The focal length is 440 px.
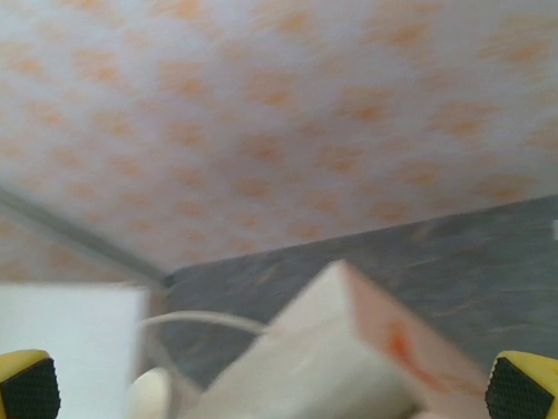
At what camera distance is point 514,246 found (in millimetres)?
491

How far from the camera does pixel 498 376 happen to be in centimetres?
9.1

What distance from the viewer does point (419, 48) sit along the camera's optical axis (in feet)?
1.203

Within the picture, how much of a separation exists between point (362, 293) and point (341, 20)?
0.731ft

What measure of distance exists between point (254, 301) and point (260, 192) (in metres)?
0.211

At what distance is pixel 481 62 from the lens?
367 millimetres

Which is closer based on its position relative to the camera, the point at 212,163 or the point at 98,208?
the point at 212,163

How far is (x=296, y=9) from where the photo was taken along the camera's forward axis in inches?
14.04

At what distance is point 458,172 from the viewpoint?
0.492m

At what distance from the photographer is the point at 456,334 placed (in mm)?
484

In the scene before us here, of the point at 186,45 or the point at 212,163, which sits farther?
the point at 212,163

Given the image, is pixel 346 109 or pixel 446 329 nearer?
pixel 346 109

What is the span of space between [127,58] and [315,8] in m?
0.204

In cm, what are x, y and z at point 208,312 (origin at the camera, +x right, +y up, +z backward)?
(-12.7, -18.6, -78.6)

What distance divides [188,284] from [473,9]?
2.321ft

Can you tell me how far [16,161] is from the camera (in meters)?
0.670

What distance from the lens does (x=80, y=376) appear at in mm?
175

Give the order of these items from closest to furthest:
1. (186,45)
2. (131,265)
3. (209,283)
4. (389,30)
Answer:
(389,30) → (186,45) → (209,283) → (131,265)

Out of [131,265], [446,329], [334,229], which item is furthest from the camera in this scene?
[131,265]

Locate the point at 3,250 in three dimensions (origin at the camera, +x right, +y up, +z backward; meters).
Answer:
(-0.485, -0.072, -0.752)

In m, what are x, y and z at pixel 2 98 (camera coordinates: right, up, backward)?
(-0.348, 0.139, -0.535)

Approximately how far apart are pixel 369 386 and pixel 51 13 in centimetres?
44.7

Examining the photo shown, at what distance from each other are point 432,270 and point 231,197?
0.958ft
